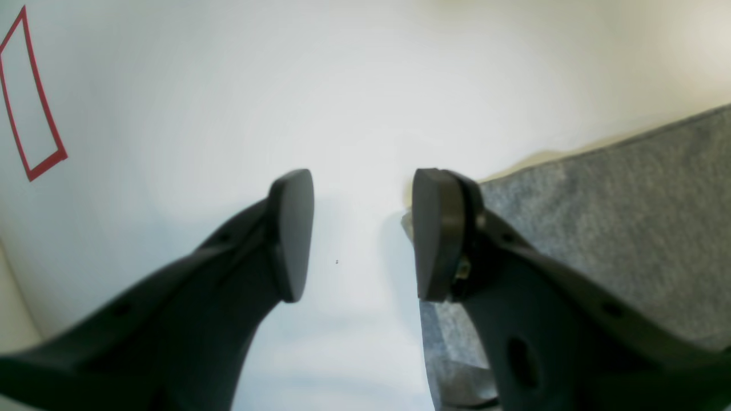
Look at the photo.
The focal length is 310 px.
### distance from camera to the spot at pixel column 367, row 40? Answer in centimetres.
18.1 centimetres

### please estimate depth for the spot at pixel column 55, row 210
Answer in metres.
0.334 metres

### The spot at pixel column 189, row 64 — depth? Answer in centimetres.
23.0 centimetres

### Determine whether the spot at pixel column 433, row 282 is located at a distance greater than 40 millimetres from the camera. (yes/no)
yes

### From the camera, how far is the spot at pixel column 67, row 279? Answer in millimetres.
342 millimetres

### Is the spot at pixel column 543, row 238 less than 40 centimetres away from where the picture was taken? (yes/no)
yes

